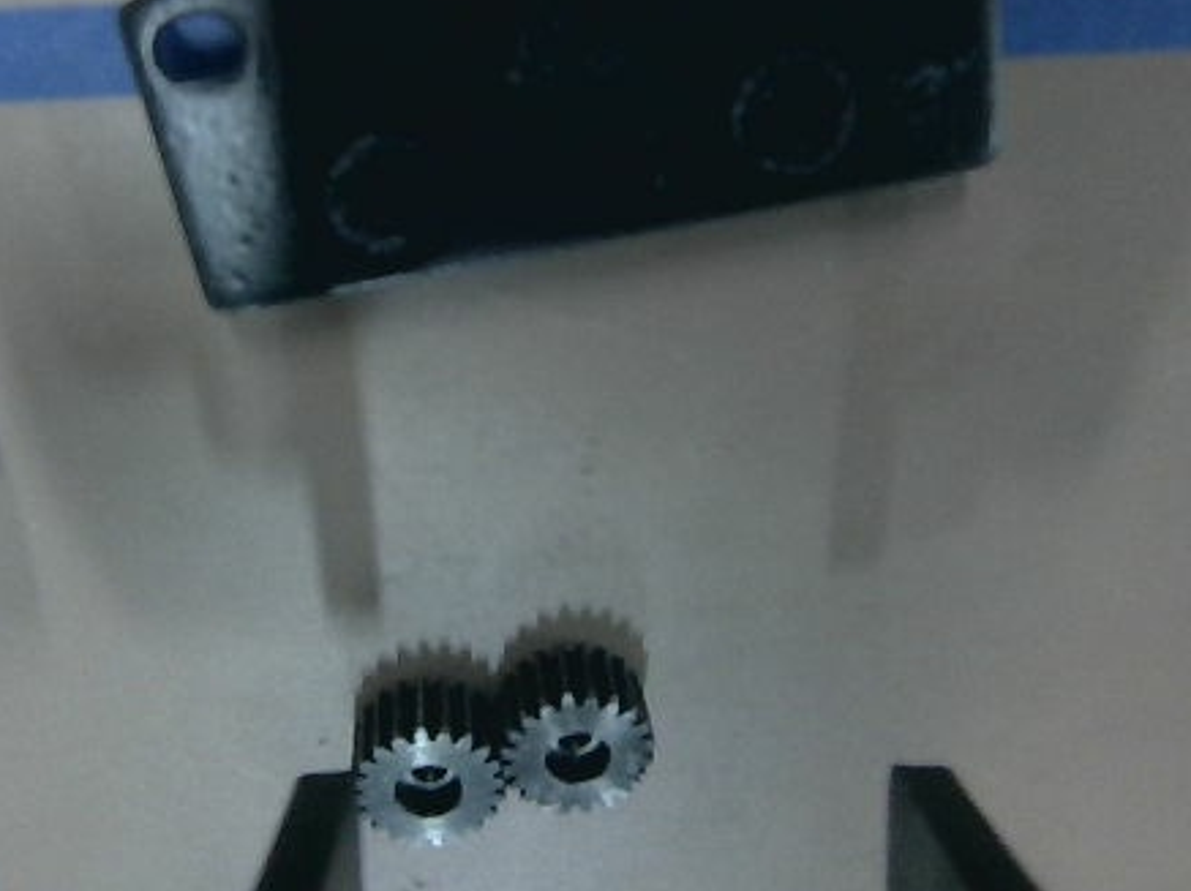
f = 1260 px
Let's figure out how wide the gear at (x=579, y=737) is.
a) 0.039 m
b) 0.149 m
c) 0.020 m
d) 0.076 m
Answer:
c)
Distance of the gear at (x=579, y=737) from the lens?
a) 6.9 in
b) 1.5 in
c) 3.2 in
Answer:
a)
